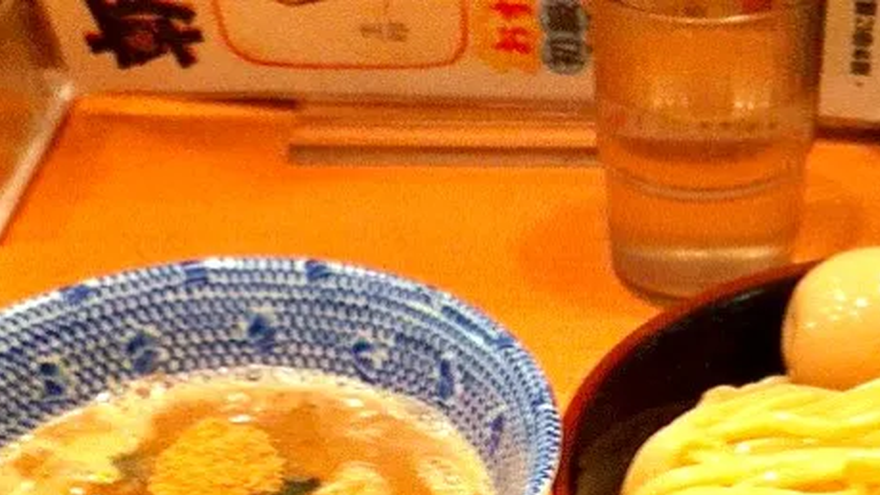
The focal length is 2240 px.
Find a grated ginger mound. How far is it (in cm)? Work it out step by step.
Pixel: (215, 469)
Edge pixels: (148, 482), (278, 455)
Size in pixels = √((278 - 148)² + (482 - 455)²) = 133 px
Real size ≈ 3.3 cm
Depth = focal length · real size / size in pixels = 2240 · 3.3 / 133 = 55.6 cm
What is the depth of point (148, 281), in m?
0.577
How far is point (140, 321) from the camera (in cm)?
57.8
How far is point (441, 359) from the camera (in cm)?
56.3
